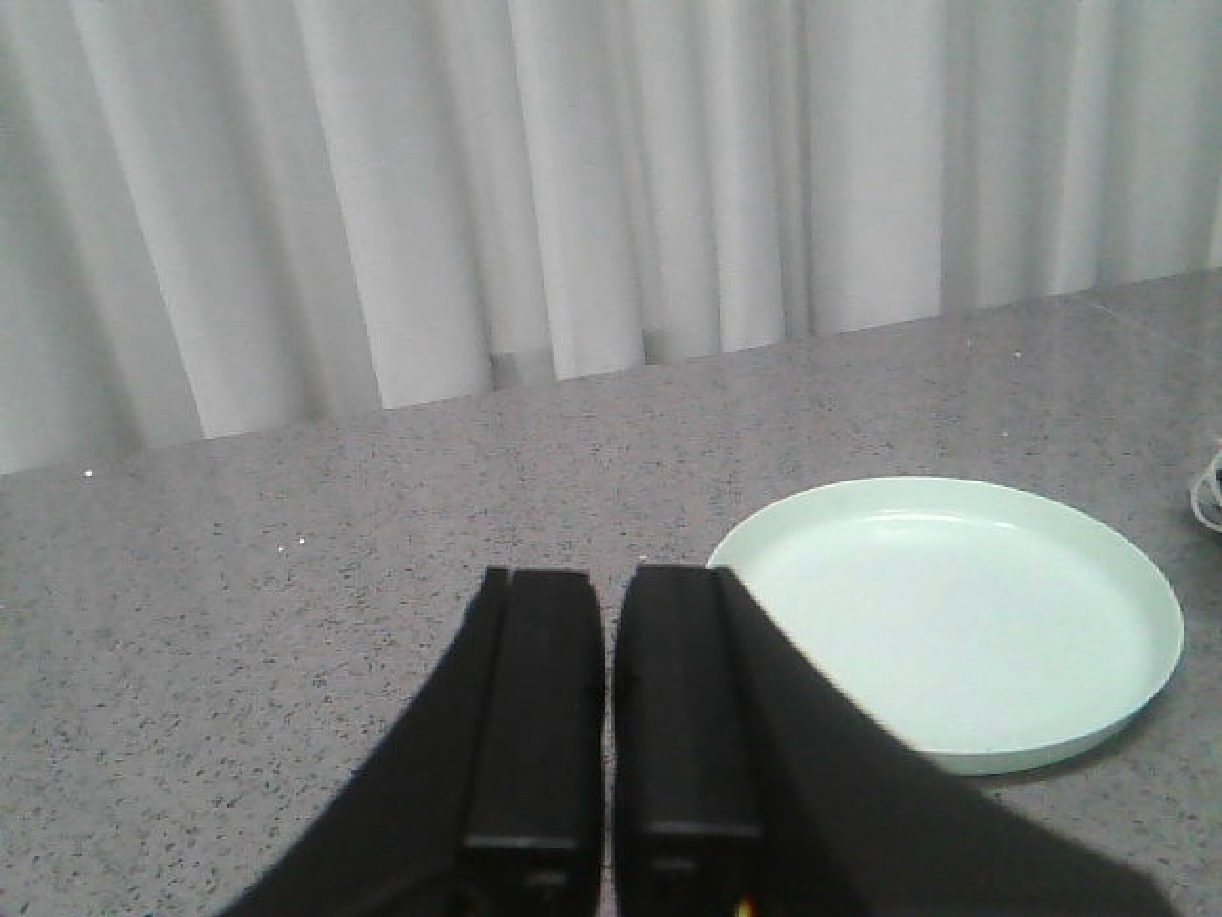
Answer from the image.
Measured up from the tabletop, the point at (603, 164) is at 15.5 centimeters.
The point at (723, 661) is 19.9 centimeters above the tabletop.
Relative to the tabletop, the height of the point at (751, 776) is 20.0 centimeters.
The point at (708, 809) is 20.0 centimeters above the tabletop.
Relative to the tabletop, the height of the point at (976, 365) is 0.0 centimeters.
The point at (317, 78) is 23.8 centimeters above the tabletop.
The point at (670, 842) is 20.0 centimeters above the tabletop.
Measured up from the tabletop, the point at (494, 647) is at 20.4 centimeters.
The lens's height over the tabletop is 26.1 centimeters.
